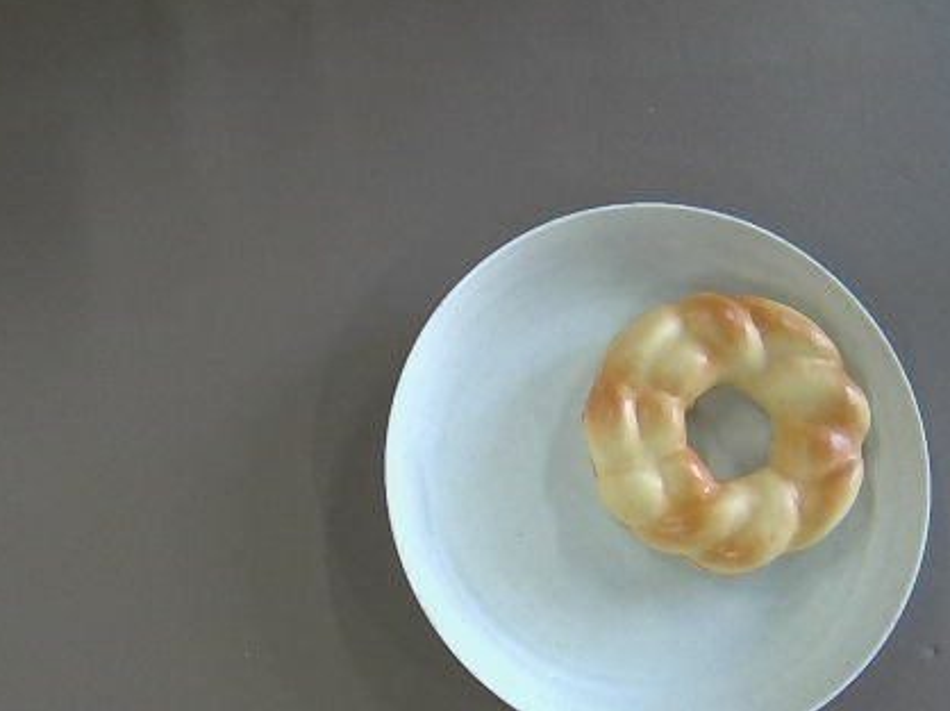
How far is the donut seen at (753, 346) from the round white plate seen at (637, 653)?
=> 11.8 cm
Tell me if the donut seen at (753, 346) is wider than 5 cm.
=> yes
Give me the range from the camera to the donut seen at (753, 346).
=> 37.9 cm
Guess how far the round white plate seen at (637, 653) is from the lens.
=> 38.1 cm
